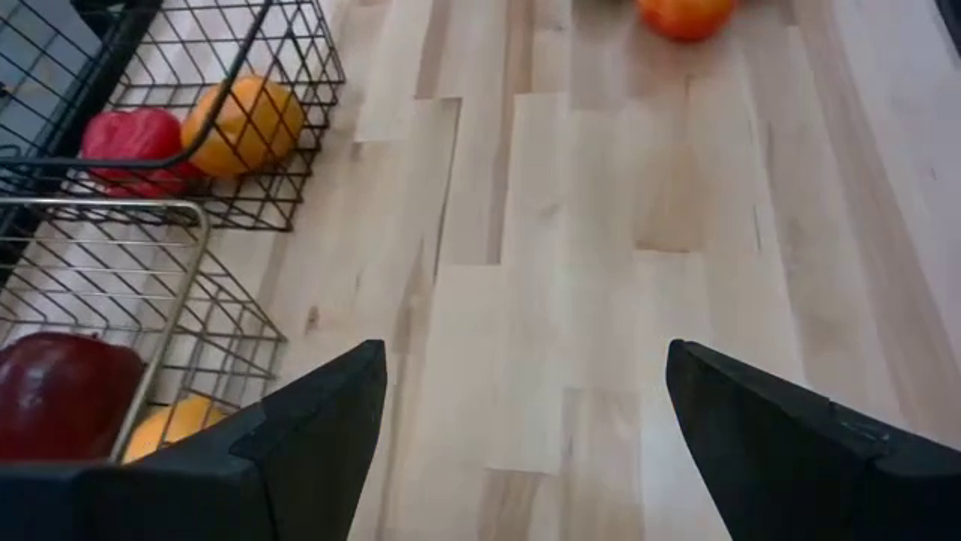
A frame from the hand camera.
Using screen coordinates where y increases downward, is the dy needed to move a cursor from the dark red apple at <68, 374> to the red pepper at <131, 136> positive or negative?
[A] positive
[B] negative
B
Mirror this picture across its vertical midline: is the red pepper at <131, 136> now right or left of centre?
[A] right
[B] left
A
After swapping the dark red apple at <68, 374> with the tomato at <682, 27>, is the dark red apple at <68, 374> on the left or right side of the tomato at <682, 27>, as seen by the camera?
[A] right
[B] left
A
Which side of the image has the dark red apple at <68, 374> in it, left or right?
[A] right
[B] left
B
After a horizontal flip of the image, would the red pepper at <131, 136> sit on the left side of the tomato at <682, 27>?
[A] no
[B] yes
A
